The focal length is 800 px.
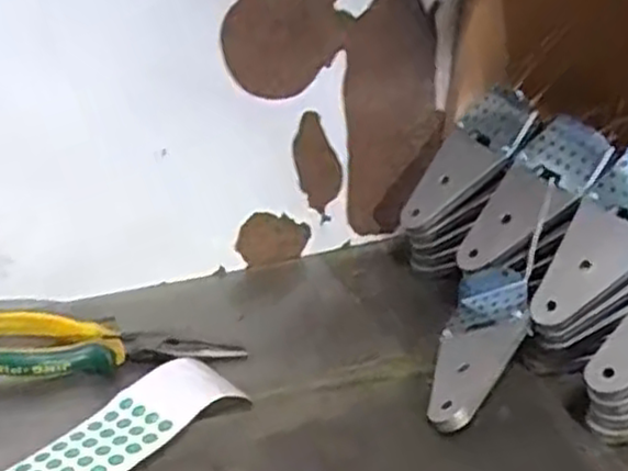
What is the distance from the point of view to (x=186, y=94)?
1.903 feet

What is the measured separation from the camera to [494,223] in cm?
63.2

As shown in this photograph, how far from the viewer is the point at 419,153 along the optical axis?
0.72m

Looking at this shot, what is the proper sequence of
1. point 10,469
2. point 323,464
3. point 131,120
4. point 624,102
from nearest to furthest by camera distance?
point 10,469, point 323,464, point 131,120, point 624,102

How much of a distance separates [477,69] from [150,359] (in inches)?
14.34

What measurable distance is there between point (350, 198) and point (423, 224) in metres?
0.08

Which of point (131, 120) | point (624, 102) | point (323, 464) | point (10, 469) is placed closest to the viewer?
point (10, 469)

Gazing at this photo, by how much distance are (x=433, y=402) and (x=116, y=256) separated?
30.4 cm

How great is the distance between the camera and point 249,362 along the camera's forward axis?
583 millimetres

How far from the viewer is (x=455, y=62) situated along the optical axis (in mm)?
686

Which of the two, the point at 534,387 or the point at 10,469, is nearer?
the point at 10,469

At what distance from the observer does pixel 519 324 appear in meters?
0.56

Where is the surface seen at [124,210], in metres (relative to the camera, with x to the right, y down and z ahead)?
(-0.156, -0.021, 0.650)

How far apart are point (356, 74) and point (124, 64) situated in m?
0.21

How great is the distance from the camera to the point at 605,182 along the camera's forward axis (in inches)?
23.08

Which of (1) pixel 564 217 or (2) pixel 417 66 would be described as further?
(2) pixel 417 66

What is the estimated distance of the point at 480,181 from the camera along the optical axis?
662mm

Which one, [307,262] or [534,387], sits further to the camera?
[307,262]

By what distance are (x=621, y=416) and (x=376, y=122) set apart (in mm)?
310

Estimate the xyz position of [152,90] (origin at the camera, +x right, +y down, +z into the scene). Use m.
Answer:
(-0.113, -0.101, 0.555)

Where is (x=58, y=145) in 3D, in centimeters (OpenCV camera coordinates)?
(-18.3, -6.4, 56.4)

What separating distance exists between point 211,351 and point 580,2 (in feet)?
1.34

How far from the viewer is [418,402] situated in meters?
0.55
